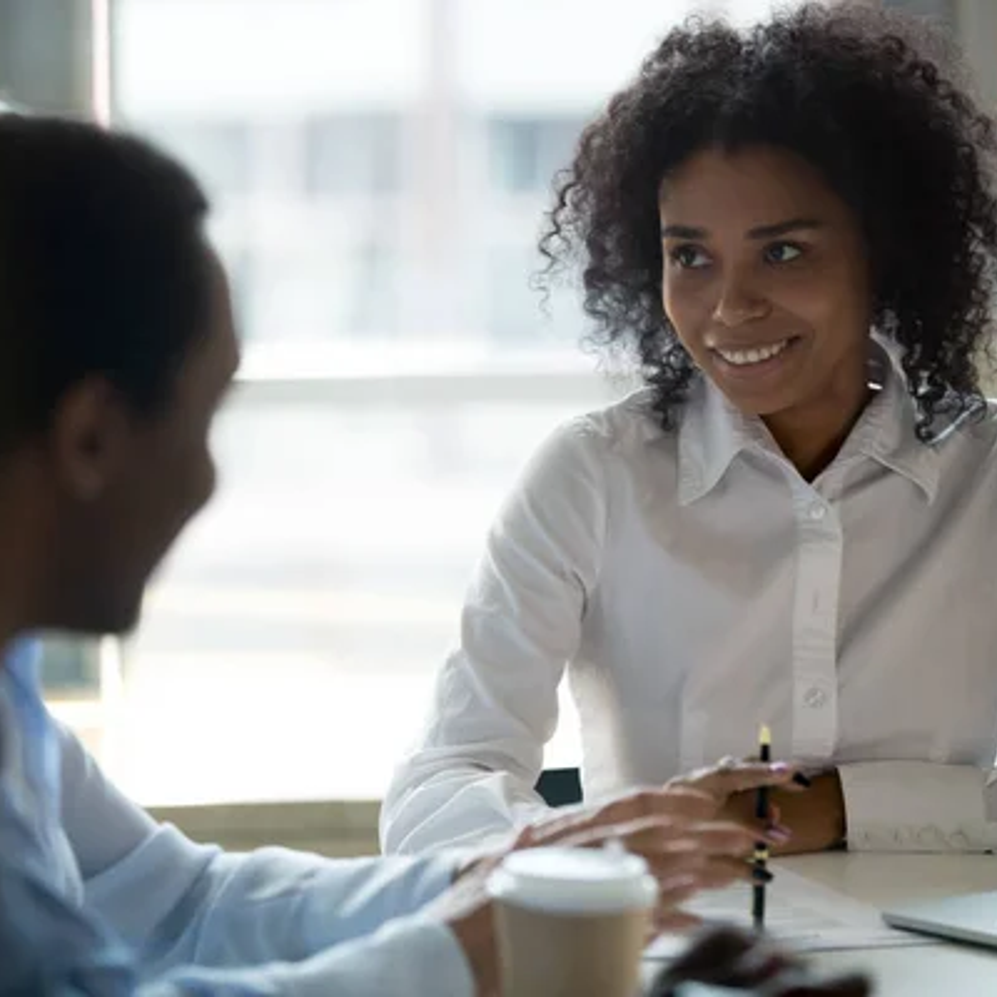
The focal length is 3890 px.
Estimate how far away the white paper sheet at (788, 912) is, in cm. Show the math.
Edges: (645, 956), (934, 942)
Real span: about 15.2 cm
Span in pixels = sqrt((934 - 645)^2 + (956 - 942)^2) = 289 px
Depth = focal length * real span / span in pixels = 3890 * 15.2 / 289 = 204.6 cm
